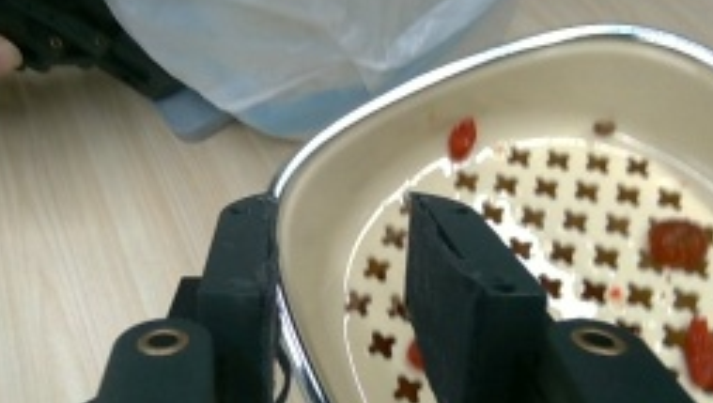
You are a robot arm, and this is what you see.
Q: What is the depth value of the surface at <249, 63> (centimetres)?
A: about 25.0 centimetres
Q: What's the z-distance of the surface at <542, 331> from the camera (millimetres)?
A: about 78 millimetres
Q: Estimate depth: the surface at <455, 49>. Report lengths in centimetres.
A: about 28.4 centimetres
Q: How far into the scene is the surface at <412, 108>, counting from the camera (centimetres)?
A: about 17.7 centimetres
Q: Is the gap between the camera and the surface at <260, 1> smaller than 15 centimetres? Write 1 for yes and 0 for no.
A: 0
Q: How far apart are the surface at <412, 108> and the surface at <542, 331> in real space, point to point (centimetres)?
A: about 10.8 centimetres
